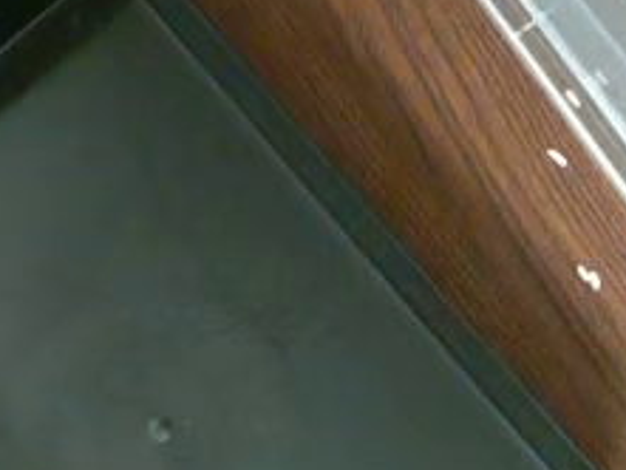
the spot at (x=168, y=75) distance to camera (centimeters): 29.4
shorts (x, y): shorts not found
